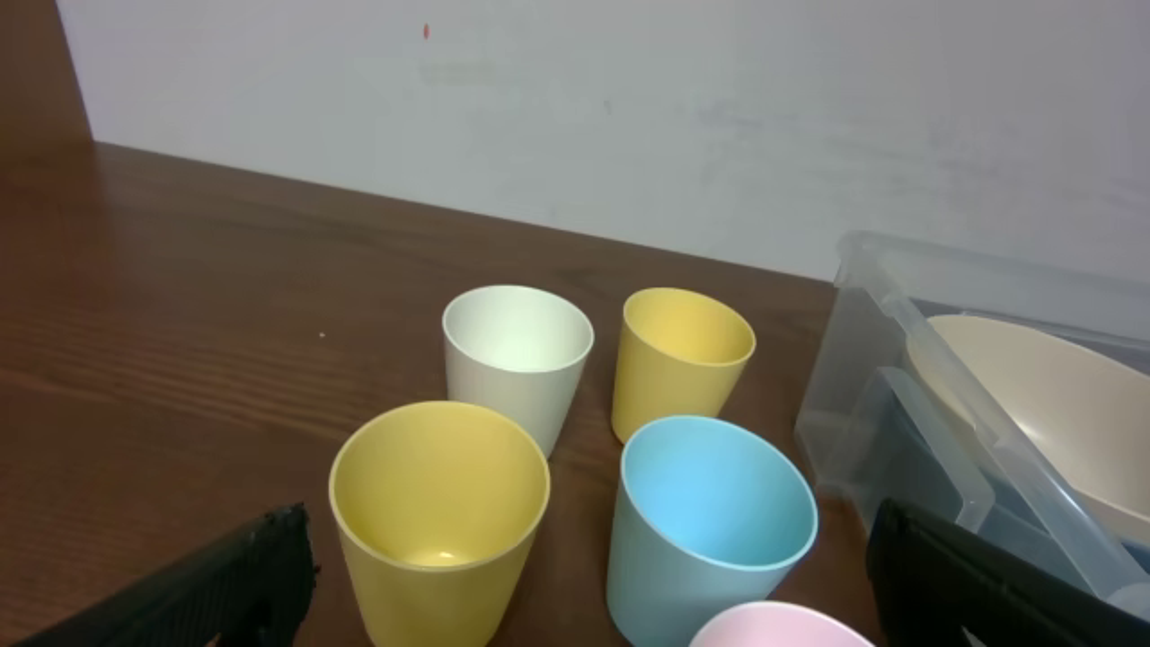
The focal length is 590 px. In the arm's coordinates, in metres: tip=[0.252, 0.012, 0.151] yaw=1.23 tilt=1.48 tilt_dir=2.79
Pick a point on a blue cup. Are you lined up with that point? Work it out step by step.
Blue cup: at (716, 513)
Going straight down, the gripper lands: below the image
Gap right in the image ≈ 0.089 m
Gap up in the image ≈ 0.123 m
Image right, in the arm's axes = (cos(yaw), sin(yaw)) = (cos(1.23), sin(1.23)) = (0.334, 0.942)
Image up, in the arm's axes = (-sin(yaw), cos(yaw)) = (-0.942, 0.334)
Move = gap right * image right + gap up * image up = 0.089 * (0.334, 0.942) + 0.123 * (-0.942, 0.334) = (-0.086, 0.125) m
New position = tip + move = (0.252, 0.012) + (-0.086, 0.125) = (0.166, 0.137) m
Length of the move = sqrt((-0.086)^2 + 0.125^2) = 0.152 m
Lined up (within 0.02 m)? 0.152 >= 0.02, so no
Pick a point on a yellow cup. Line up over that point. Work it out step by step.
Yellow cup: at (689, 338)
Going straight down, the gripper lands: below the image
Gap right in the image ≈ 0.088 m
Gap up in the image ≈ 0.238 m
Image right, in the arm's axes = (cos(yaw), sin(yaw)) = (cos(1.23), sin(1.23)) = (0.334, 0.942)
Image up, in the arm's axes = (-sin(yaw), cos(yaw)) = (-0.942, 0.334)
Move = gap right * image right + gap up * image up = 0.088 * (0.334, 0.942) + 0.238 * (-0.942, 0.334) = (-0.195, 0.162) m
New position = tip + move = (0.252, 0.012) + (-0.195, 0.162) = (0.057, 0.174) m
Length of the move = sqrt((-0.195)^2 + 0.162^2) = 0.254 m
Already lined up (within 0.02 m)? 0.254 >= 0.02, so no
